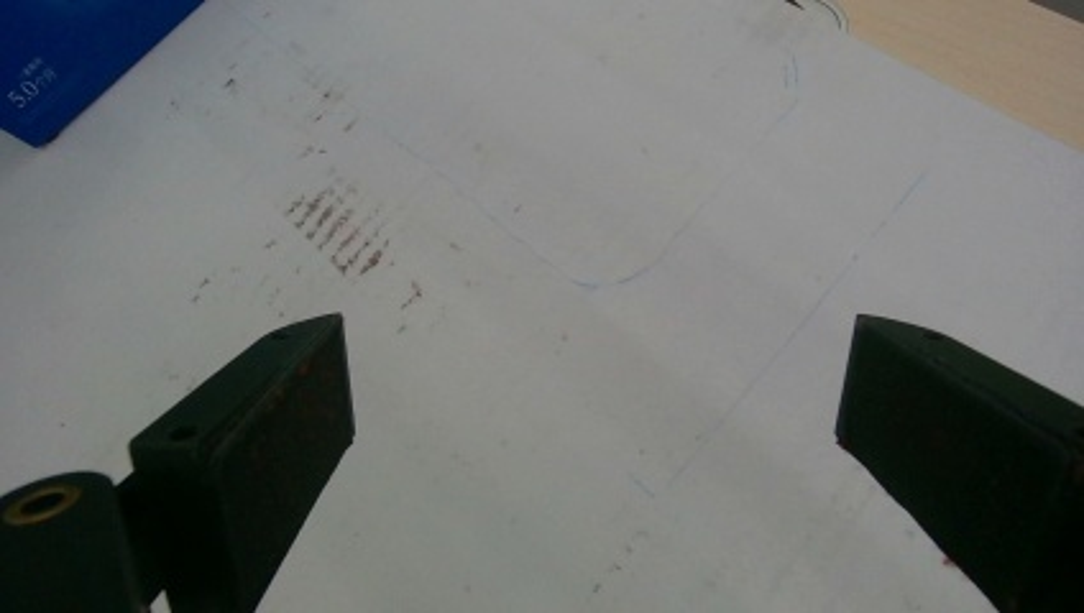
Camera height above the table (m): 0.262
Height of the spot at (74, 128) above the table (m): 0.000
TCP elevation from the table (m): 0.153
